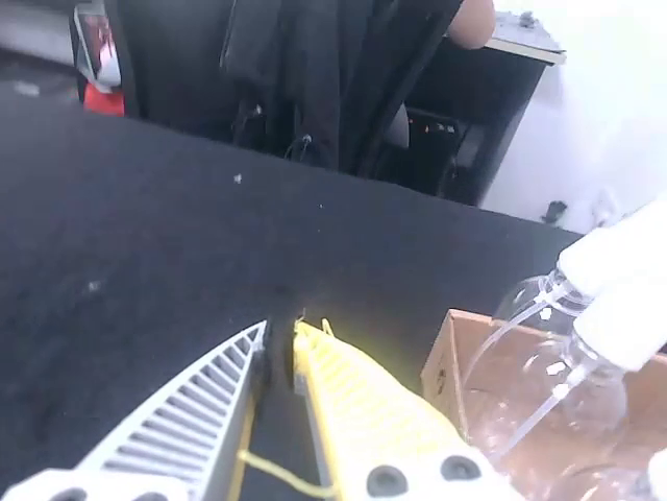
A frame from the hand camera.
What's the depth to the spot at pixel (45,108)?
Approx. 45.4 centimetres

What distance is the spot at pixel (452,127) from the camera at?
Approx. 171.2 centimetres

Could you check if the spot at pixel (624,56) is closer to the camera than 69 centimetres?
No

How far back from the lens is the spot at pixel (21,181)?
Approx. 35.9 centimetres

